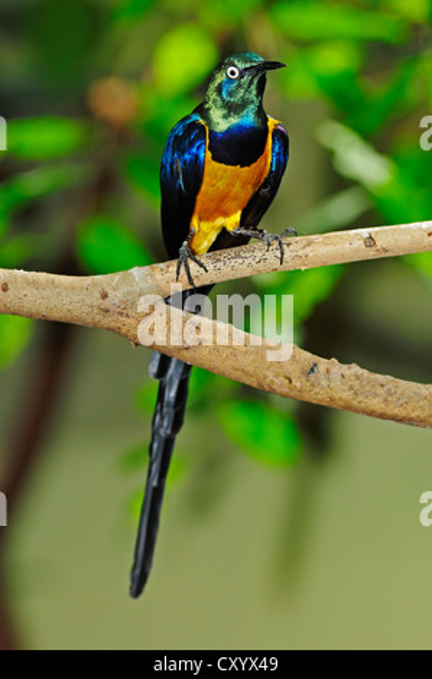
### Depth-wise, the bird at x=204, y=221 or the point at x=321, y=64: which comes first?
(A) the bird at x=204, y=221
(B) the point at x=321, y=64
A

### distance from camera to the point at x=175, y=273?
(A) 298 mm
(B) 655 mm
B

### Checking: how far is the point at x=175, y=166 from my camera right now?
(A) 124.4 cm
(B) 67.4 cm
B

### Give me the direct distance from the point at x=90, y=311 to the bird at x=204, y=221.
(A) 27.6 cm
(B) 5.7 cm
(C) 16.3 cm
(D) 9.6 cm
D

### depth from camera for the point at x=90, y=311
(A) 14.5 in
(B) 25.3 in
B

